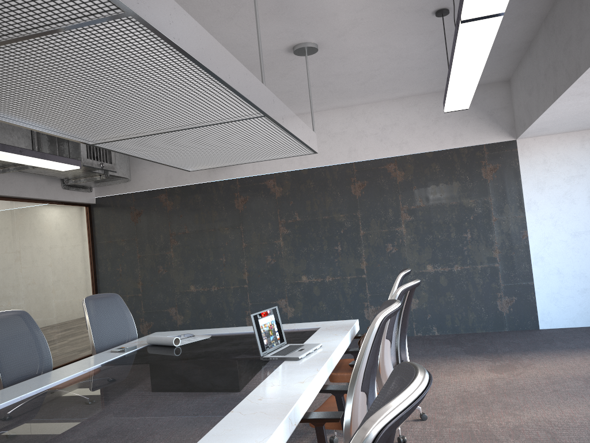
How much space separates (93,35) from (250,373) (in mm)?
1841

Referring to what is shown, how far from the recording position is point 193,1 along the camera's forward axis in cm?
390

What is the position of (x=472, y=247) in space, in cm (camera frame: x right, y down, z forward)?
(242, 35, 699)

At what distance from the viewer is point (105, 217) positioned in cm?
837

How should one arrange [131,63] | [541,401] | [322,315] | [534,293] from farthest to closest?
[322,315] → [534,293] → [541,401] → [131,63]

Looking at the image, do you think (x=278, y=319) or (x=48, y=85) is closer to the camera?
(x=48, y=85)

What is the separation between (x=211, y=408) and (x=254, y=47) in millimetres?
3648

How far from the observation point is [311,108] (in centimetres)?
499

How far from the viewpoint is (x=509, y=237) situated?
22.5 feet

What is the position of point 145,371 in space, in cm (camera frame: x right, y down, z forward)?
(-92, 92, 314)

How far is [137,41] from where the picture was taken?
6.86 feet

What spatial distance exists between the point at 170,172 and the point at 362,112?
314 centimetres

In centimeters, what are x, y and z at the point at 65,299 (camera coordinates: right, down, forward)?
(-344, 116, 764)

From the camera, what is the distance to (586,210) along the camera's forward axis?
262 inches

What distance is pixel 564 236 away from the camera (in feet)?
22.0

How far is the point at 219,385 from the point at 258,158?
9.36ft

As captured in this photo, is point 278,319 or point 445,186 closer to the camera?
point 278,319

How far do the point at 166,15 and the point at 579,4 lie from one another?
3419 mm

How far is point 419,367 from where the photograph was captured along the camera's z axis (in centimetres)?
98

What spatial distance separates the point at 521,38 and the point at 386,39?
1535mm

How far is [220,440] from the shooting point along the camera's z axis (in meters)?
1.84

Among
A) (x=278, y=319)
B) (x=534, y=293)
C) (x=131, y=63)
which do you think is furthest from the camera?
(x=534, y=293)

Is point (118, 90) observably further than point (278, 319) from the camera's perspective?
No
